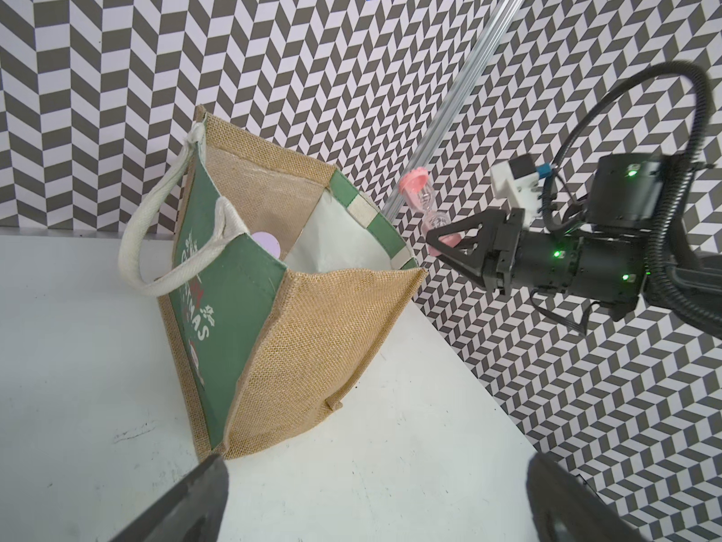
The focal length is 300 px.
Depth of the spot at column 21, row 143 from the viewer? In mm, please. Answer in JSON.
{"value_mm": 331}

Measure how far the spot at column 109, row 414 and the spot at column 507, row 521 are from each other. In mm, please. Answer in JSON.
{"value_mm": 526}

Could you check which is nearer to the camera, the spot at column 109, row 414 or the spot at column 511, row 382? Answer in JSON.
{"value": "spot at column 109, row 414"}

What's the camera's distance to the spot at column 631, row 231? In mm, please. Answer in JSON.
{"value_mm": 267}

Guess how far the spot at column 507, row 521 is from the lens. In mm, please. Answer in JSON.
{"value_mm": 433}

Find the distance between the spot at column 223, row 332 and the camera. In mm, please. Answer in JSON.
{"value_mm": 254}

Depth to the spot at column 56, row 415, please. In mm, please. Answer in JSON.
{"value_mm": 258}

